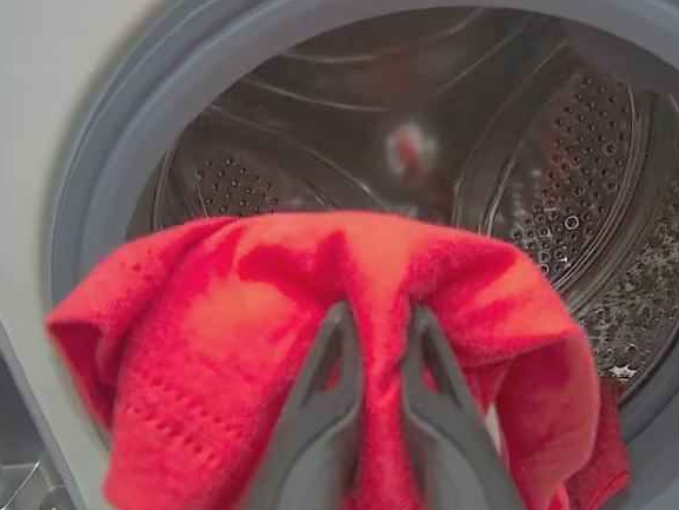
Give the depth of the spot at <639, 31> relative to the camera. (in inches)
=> 7.3 inches.
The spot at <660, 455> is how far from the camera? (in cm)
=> I'd say 27.7 centimetres.
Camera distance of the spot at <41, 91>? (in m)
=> I'd estimate 0.207 metres.
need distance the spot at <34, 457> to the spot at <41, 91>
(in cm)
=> About 17.2 centimetres, straight-line.
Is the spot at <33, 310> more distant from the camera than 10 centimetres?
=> yep
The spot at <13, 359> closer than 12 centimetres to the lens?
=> nope
